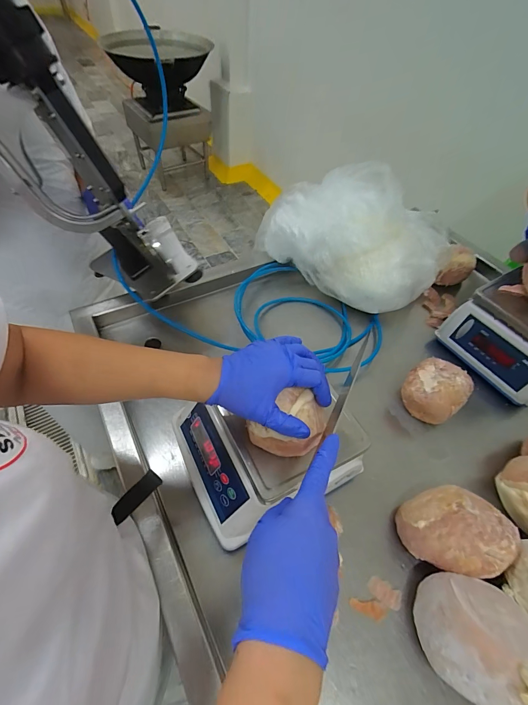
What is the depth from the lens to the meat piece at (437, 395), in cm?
62.9
